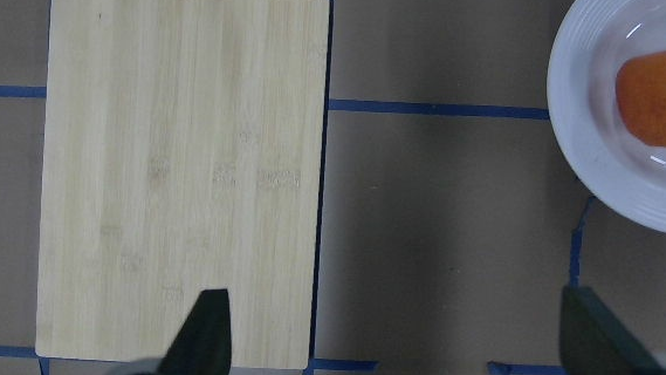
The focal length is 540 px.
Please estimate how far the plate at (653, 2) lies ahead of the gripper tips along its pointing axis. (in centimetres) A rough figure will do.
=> About 28 cm.
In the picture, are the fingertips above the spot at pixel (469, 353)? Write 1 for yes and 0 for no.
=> 1.
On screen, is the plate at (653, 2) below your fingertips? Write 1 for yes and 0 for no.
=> 0.
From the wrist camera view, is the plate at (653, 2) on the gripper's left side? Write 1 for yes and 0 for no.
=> 0
